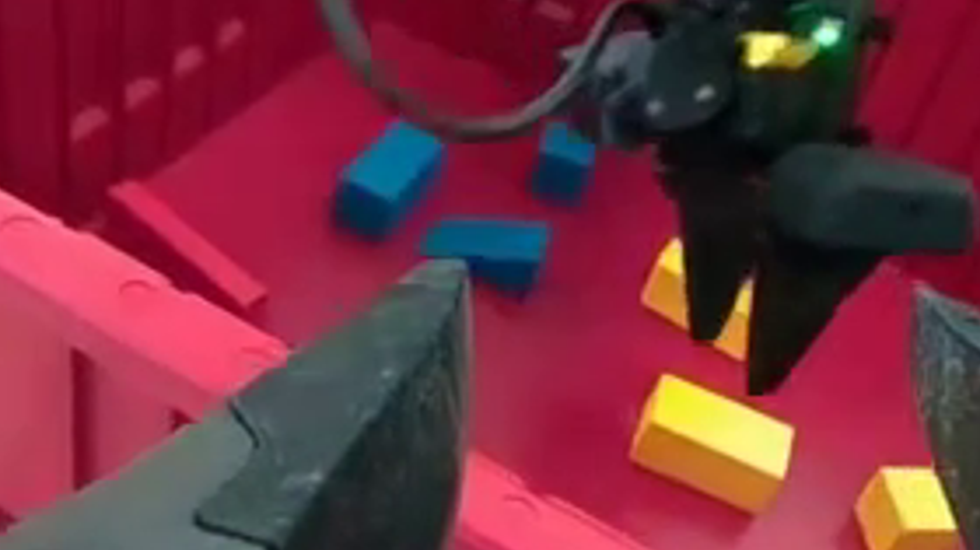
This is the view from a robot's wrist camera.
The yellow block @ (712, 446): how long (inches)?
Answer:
approx. 2.6 inches
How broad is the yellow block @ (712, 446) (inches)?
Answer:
approx. 1.6 inches
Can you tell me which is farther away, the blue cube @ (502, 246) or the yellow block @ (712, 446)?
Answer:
the blue cube
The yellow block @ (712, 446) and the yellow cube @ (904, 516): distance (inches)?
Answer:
approx. 3.3 inches
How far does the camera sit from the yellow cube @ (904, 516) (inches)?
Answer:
approx. 18.5 inches
